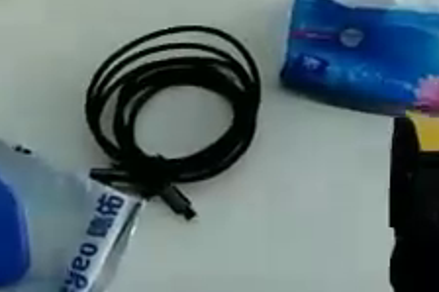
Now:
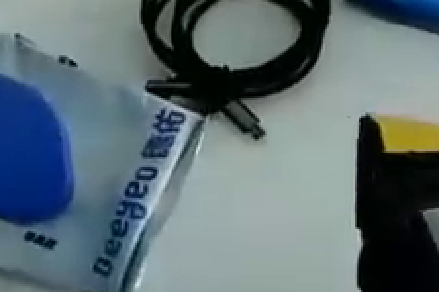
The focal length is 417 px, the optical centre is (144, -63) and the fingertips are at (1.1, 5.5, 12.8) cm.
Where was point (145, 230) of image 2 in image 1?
out of view
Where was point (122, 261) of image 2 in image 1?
out of view
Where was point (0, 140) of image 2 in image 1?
out of view
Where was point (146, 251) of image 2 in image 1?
out of view
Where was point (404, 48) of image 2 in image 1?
[336, 127]
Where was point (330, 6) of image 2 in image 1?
[260, 95]
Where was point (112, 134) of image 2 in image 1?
[61, 214]
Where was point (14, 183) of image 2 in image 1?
out of view
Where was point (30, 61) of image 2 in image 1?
out of view
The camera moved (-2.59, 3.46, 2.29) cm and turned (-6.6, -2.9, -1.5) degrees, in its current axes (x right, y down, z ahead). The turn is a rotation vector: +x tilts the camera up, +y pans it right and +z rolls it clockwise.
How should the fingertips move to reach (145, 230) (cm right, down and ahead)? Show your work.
In image 1: out of view, so can't triangulate
Depth ≈ 14.6 cm
Right of the camera ≈ 0.0 cm
Down from the camera ≈ 12.6 cm
From the fingertips = (right, down, depth) − fingertips = (0.0, 12.6, 14.6) − (1.1, 5.5, 12.8) = (-1.1, 7.1, 1.8) cm
Between the fingers? no
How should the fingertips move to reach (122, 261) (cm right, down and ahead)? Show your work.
In image 1: out of view, so can't triangulate
Depth ≈ 13.3 cm
Right of the camera ≈ -0.9 cm
Down from the camera ≈ 13.4 cm
From the fingertips = (right, down, depth) − fingertips = (-0.9, 13.4, 13.3) − (1.1, 5.5, 12.8) = (-2.0, 7.9, 0.5) cm
Between the fingers? no
